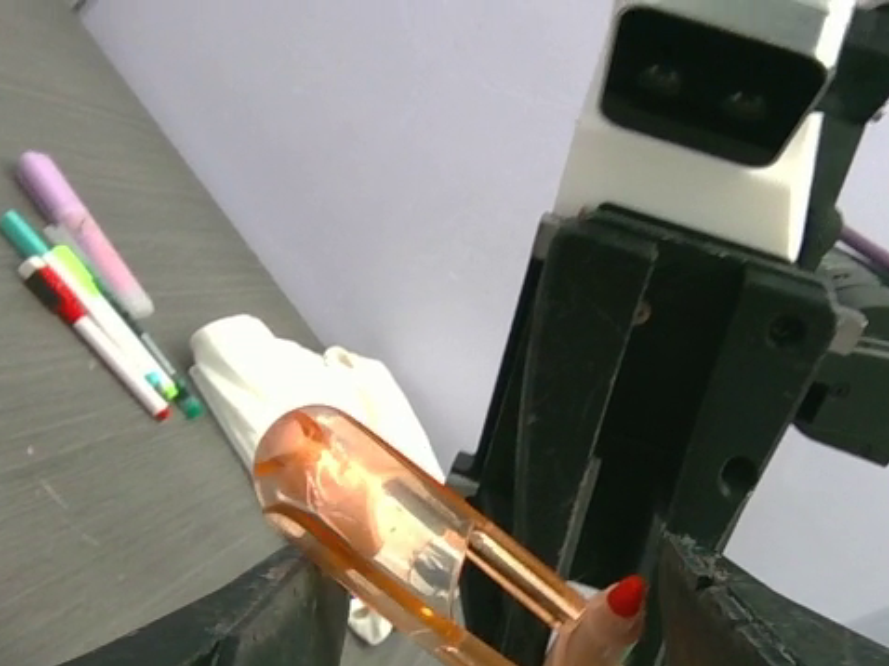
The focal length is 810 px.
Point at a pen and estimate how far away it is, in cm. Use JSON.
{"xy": [41, 177], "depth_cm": 48.5}
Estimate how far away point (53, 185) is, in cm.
48.7
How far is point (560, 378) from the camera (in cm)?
17.4
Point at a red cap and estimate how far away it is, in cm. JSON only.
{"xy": [627, 590], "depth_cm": 13.7}
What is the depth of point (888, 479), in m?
0.693
